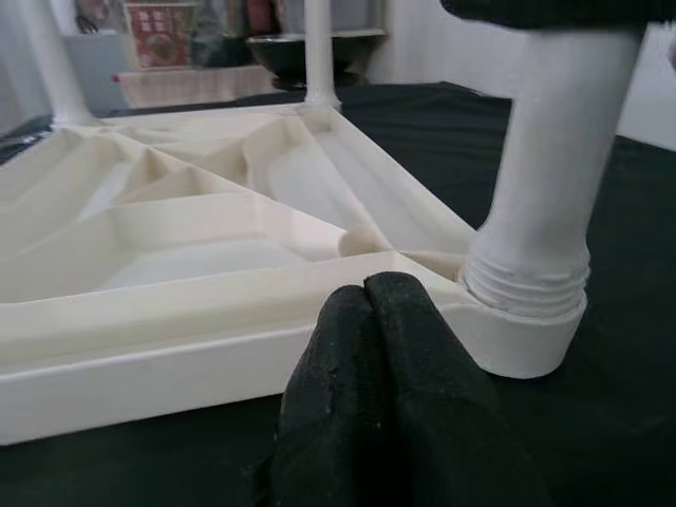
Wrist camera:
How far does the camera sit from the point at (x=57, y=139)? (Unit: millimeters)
About 478 millimeters.
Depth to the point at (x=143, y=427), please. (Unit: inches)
About 7.1 inches from the camera.
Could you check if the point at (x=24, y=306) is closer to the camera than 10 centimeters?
No
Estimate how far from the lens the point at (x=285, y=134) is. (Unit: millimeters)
I'd estimate 511 millimeters.
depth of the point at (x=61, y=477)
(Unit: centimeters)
Approximately 16.6 centimeters.
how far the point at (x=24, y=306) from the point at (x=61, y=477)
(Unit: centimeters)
That's roughly 6.9 centimeters.
